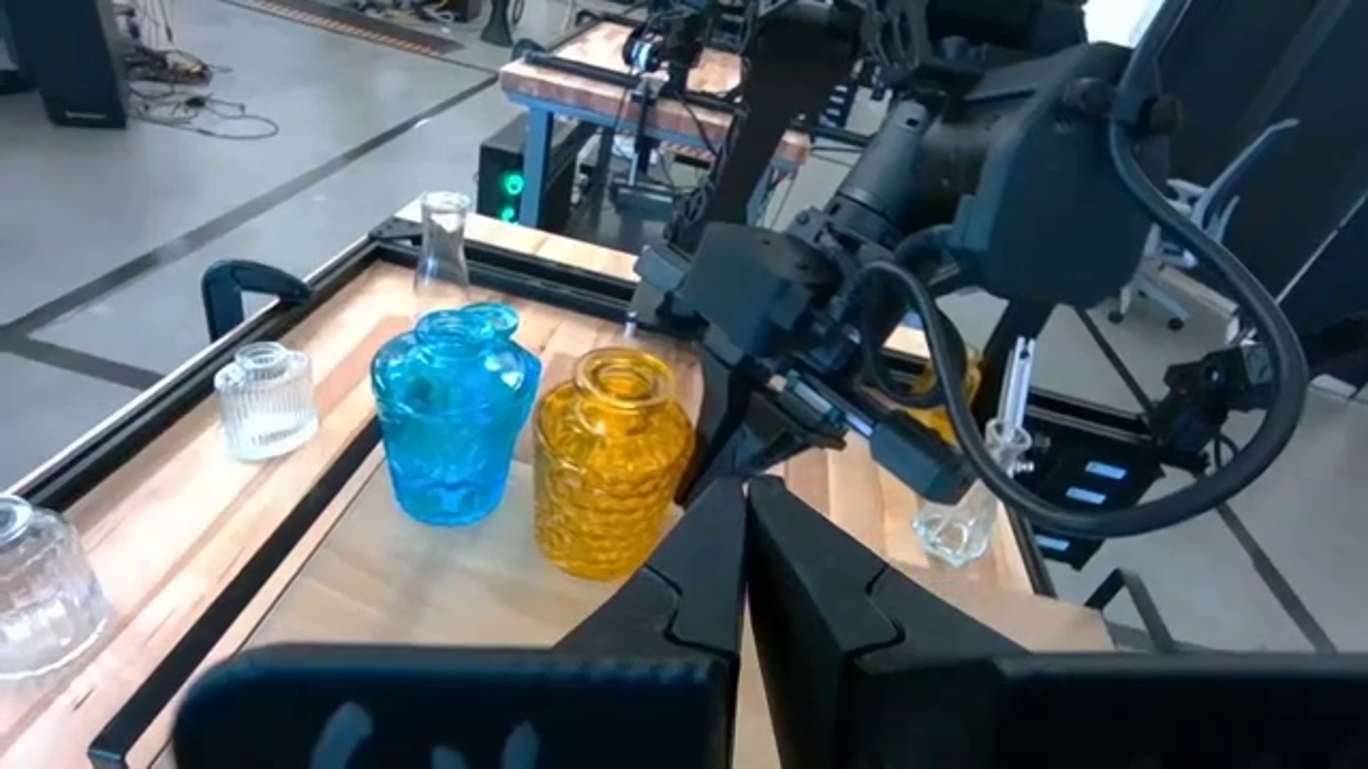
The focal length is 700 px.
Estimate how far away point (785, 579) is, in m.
0.078
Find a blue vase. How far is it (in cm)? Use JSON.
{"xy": [454, 374], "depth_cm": 30.3}
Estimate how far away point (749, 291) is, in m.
0.252
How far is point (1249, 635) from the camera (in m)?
1.856
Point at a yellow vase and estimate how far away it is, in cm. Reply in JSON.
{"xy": [614, 430], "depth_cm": 30.2}
